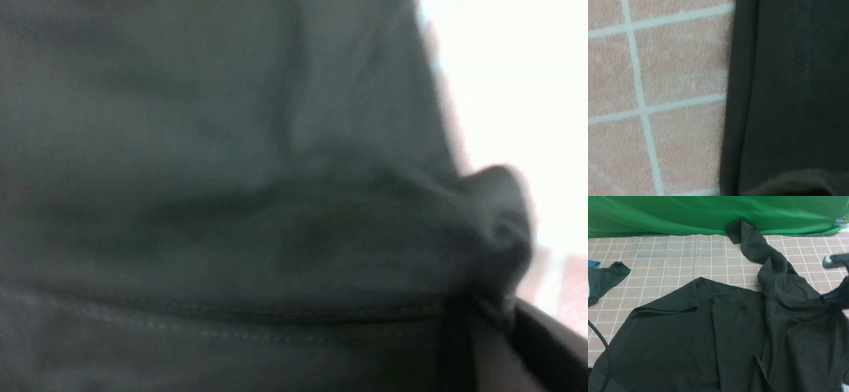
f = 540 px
How far away does the spot at pixel (827, 164) sit from the point where this was shot?
About 22.4 centimetres from the camera.
Now find how far the spot at pixel (834, 31) is from the spot at pixel (737, 13).
Around 4.0 centimetres, point to point.
How much distance separates the camera from the spot at pixel (737, 13)?
Somewhere near 23.3 centimetres.
Where along the depth axis is the spot at pixel (593, 97), counting from the camera?
The camera is 22.9 centimetres from the spot at pixel (593, 97).
Along the viewing direction, how far away is the spot at pixel (626, 184)?
Roughly 22.7 centimetres.
How far does the camera sit from the spot at pixel (834, 31)?
Estimated at 22.9 centimetres.
